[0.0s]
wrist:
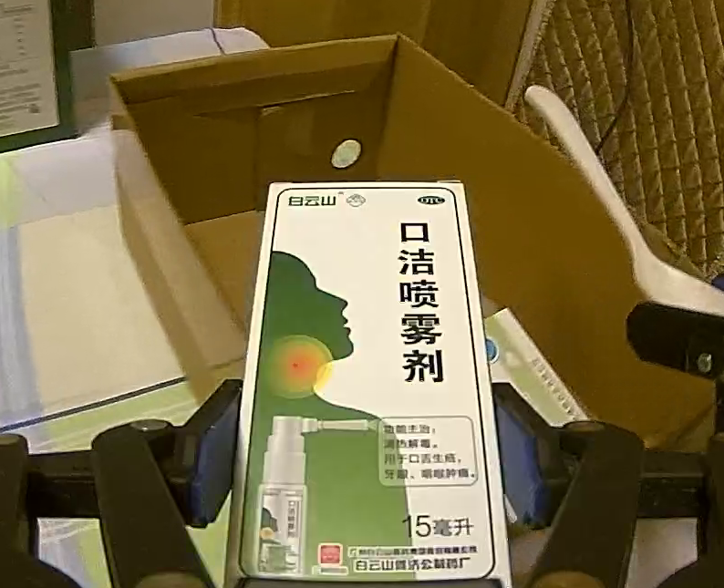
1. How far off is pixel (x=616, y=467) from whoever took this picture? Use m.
0.088
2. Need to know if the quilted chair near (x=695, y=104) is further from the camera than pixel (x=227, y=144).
yes
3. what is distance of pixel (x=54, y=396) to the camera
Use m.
0.350
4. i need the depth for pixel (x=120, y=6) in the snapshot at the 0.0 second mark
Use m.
1.100
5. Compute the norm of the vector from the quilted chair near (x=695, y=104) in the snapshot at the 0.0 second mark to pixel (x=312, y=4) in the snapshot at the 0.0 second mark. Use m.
0.457
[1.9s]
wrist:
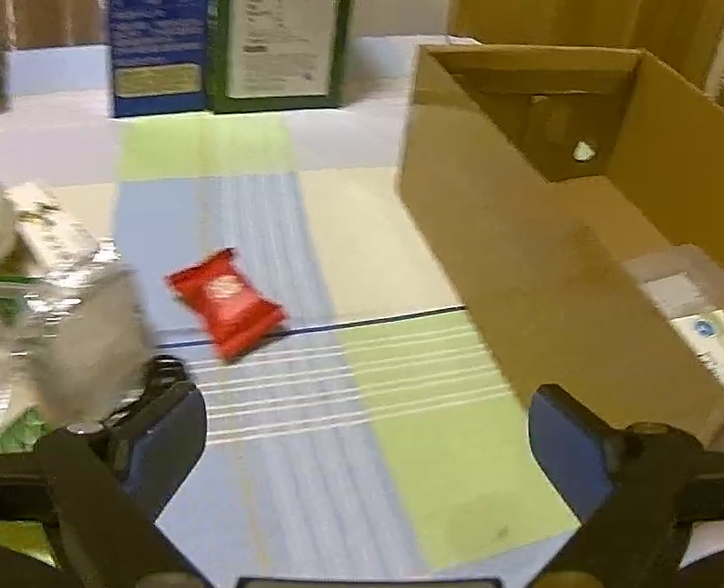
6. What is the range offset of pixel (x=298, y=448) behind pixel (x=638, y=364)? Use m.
0.073
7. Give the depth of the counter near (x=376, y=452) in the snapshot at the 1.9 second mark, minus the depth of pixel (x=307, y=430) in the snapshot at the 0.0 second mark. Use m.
0.219
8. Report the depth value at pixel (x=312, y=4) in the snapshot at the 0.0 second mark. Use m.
0.742
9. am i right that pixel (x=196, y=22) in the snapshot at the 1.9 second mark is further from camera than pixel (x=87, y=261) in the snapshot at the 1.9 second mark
yes
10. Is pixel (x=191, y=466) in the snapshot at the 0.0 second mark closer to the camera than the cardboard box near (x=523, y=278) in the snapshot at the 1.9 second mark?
yes
